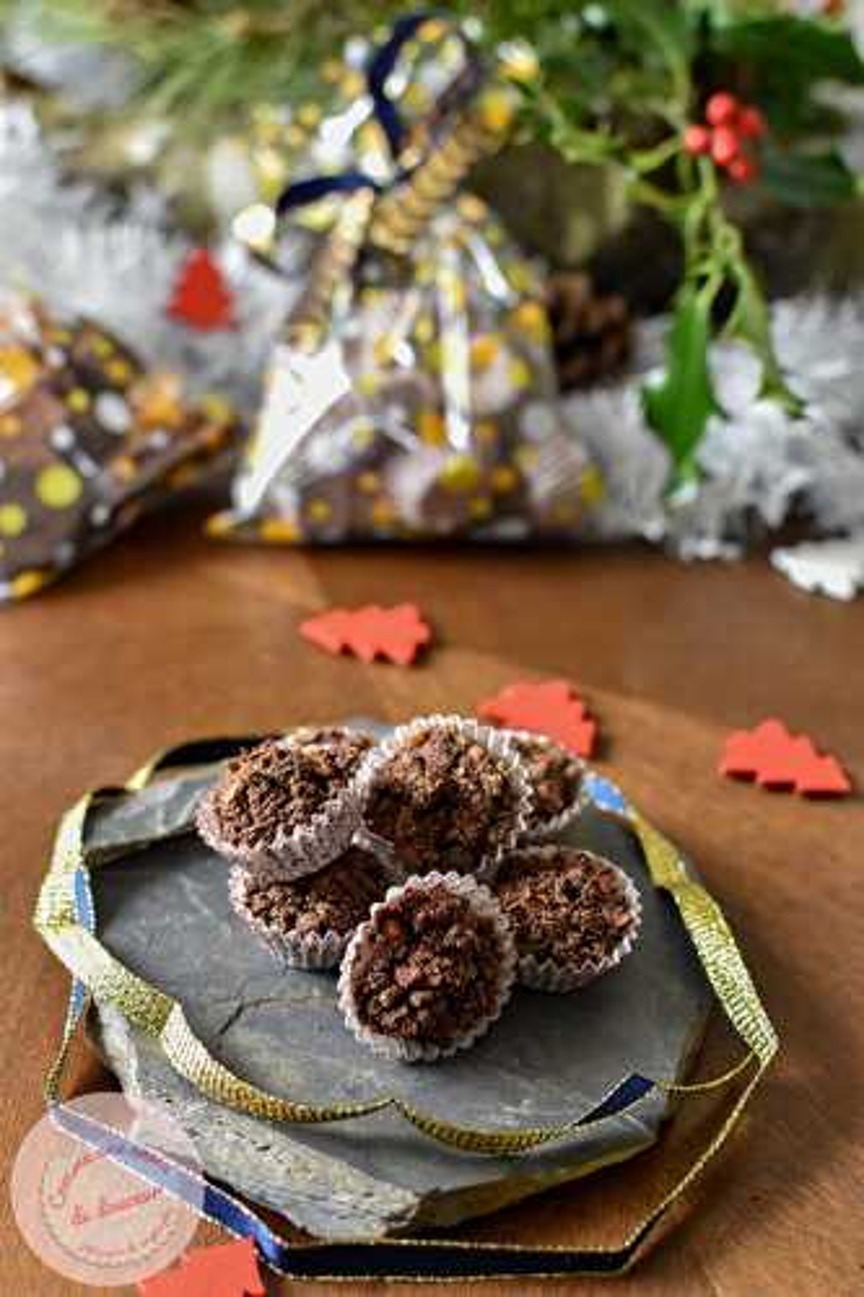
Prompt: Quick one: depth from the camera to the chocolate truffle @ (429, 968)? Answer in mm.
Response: Depth: 462 mm.

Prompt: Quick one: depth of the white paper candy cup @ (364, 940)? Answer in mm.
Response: Depth: 466 mm.

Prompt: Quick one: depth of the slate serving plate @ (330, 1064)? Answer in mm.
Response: Depth: 470 mm.

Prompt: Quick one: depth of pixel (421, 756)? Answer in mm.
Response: Depth: 498 mm.

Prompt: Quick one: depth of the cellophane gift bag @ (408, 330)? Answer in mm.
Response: Depth: 687 mm.

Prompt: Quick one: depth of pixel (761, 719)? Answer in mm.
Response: Depth: 612 mm.

